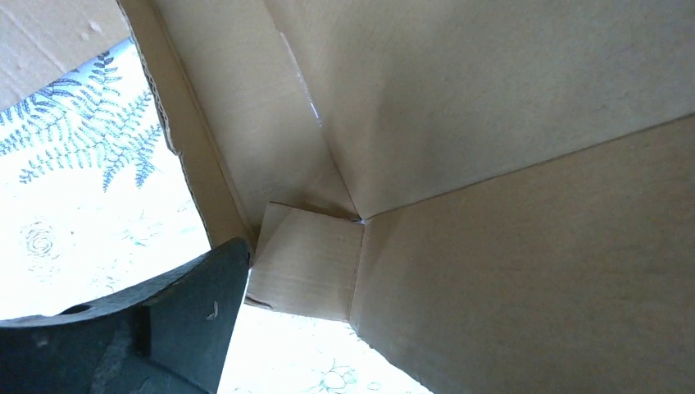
Give me the width of the cardboard strip at column 310, row 242, please.
(a) 3 cm (b) 5 cm
Answer: (b) 5 cm
What depth would a depth sensor at the camera report for the brown cardboard at column 56, row 32?
(a) 117 cm (b) 20 cm (c) 36 cm (d) 65 cm
Answer: (b) 20 cm
what is distance of the cardboard strip at column 310, row 242 to the camera
(a) 69 cm (b) 36 cm (c) 19 cm
Answer: (c) 19 cm
I need the actual distance from the brown cardboard at column 56, row 32 to the cardboard strip at column 310, row 242, not the on-screen one.
(a) 18 cm (b) 39 cm
Answer: (a) 18 cm
